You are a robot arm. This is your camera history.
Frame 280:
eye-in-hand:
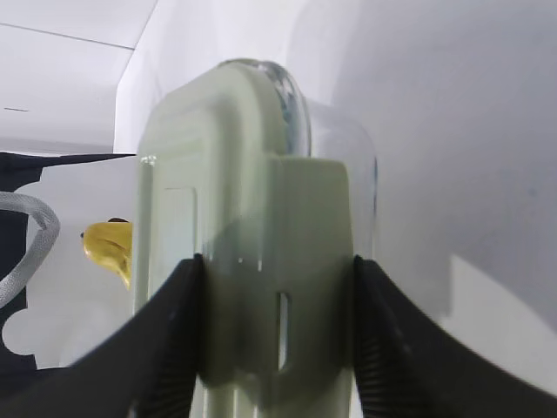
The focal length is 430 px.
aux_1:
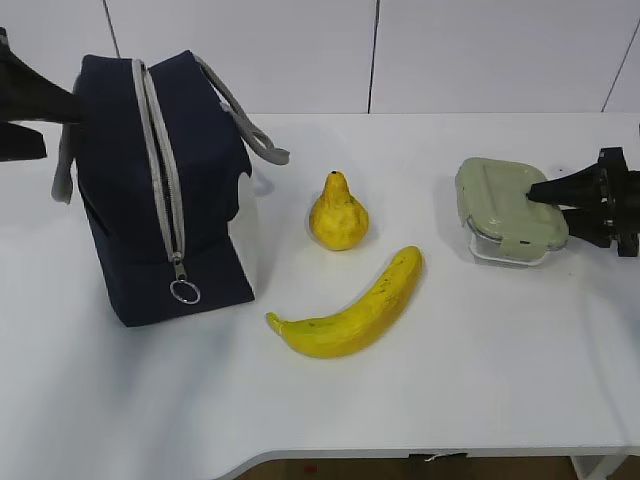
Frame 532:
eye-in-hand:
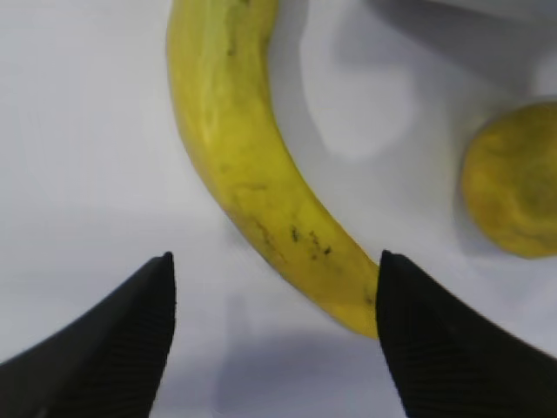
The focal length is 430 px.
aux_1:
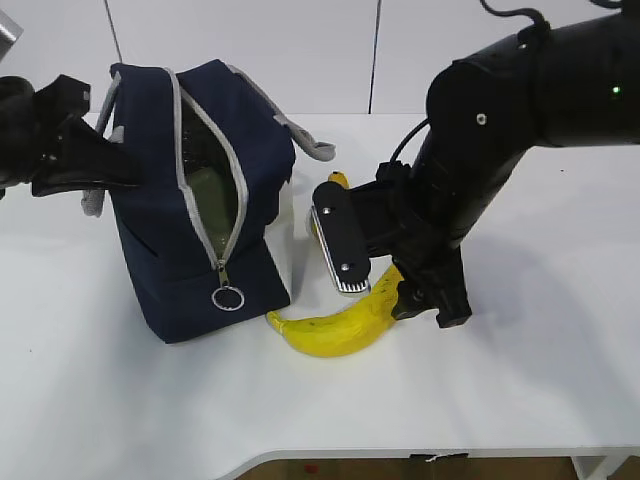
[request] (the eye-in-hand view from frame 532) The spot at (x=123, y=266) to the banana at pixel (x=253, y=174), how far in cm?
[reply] Around 7.7cm
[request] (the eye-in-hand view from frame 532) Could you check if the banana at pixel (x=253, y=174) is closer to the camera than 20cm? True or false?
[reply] True
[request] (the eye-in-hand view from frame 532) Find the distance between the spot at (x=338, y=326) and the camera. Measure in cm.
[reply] Around 23.3cm
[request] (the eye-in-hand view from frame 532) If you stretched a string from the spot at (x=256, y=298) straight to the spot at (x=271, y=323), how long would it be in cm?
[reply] Around 1.8cm
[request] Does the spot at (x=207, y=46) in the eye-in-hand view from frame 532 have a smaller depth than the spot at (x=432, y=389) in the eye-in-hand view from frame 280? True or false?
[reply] False
